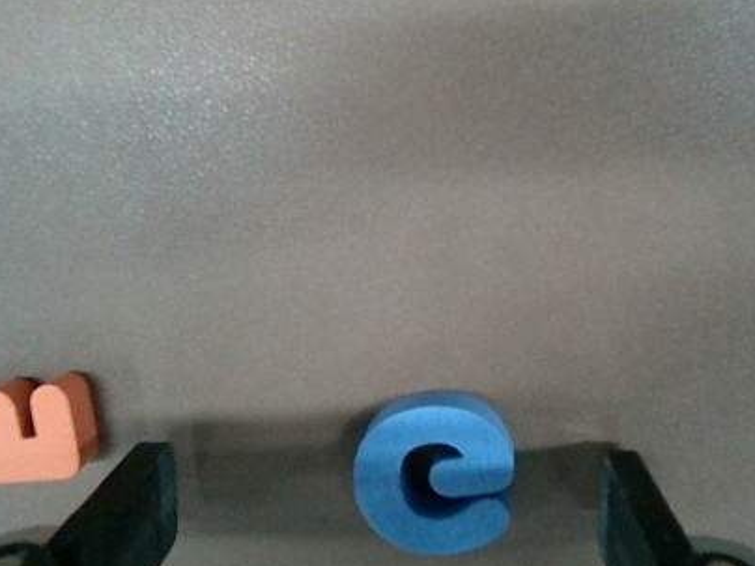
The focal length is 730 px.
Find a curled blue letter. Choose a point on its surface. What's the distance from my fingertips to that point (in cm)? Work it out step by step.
Where the fingertips would meet: at (388, 483), depth ≈ 16.4 cm
Curled blue letter: at (434, 464), depth ≈ 14.1 cm
Ahead = object depth - fingertip depth = 14.1 - 16.4 = -2.3 cm
Right of the fingertips ≈ 1.0 cm
Down from the fingertips ≈ -1.3 cm
Total distance = sqrt(ahead^2 + right^2 + down^2) = sqrt((-2.3)^2 + 1.0^2 + (-1.3)^2) = 2.8 cm
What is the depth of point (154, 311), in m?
0.146
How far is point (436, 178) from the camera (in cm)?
13.9
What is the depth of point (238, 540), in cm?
15.3
